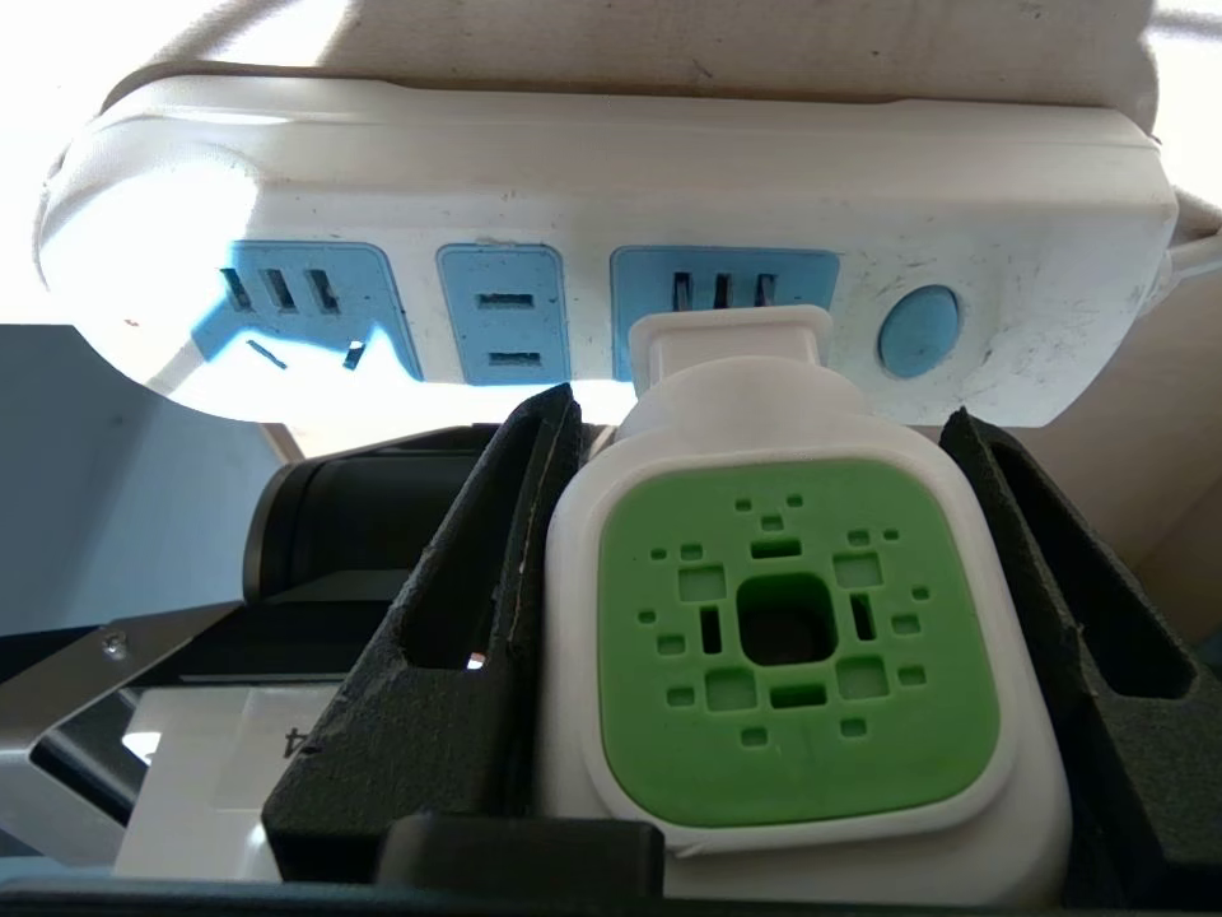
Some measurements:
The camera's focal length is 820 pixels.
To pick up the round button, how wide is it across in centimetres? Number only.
1.7
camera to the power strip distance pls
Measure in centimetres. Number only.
15.1
